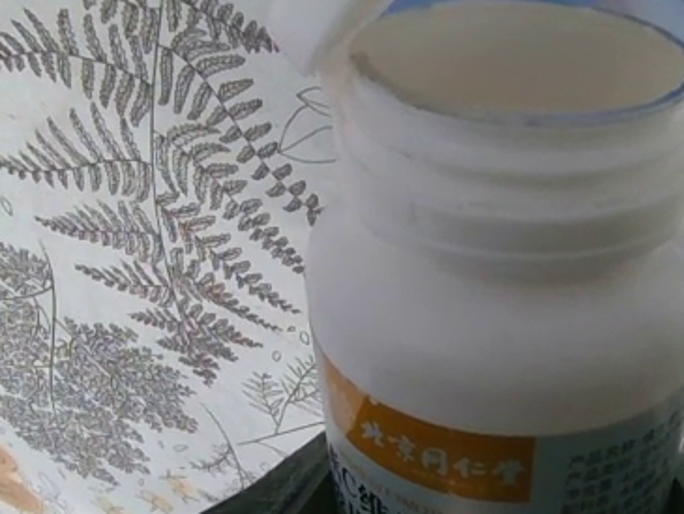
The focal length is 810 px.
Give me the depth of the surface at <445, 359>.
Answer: Somewhere near 8 cm.
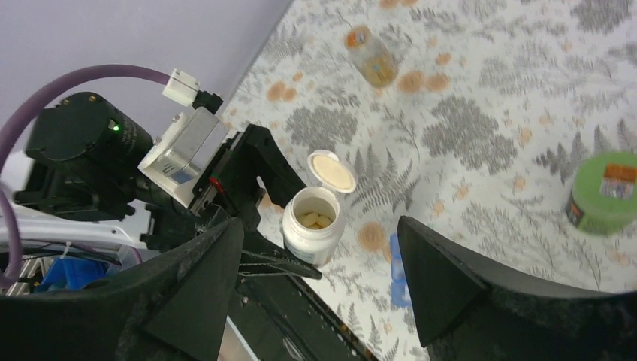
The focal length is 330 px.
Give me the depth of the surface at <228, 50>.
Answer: Somewhere near 76 cm.
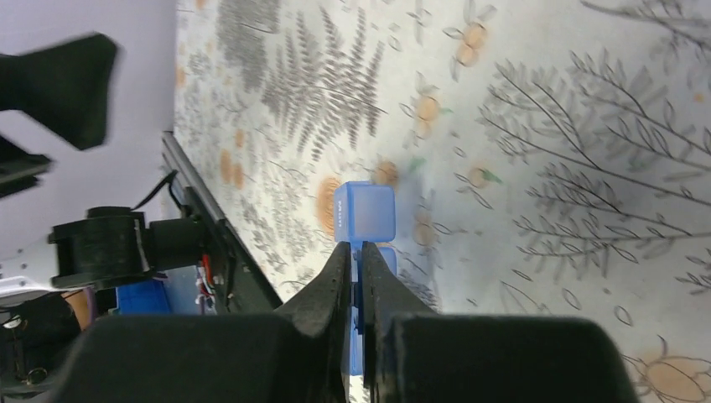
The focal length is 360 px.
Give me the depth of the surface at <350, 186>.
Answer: Somewhere near 16 cm.
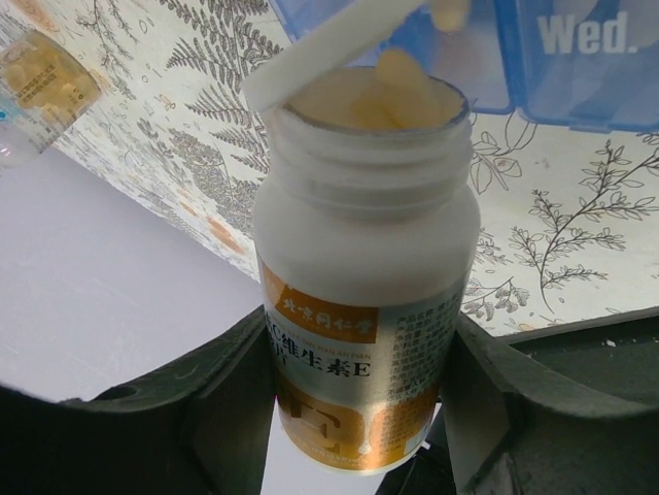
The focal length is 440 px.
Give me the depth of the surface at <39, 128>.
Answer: Somewhere near 29 cm.
